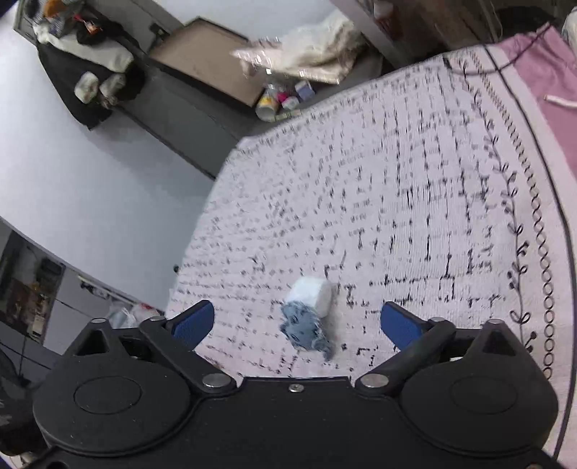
Input: Of the spot at x=361, y=118 and the spot at x=88, y=150, which sits deeper in the scene?
Output: spot at x=88, y=150
Input: Of the spot at x=353, y=348 and the spot at x=107, y=145, which sits deeper in the scene?
Output: spot at x=107, y=145
Input: Of the spot at x=232, y=19 and the spot at x=435, y=121, which sits deeper in the scene?
Output: spot at x=232, y=19
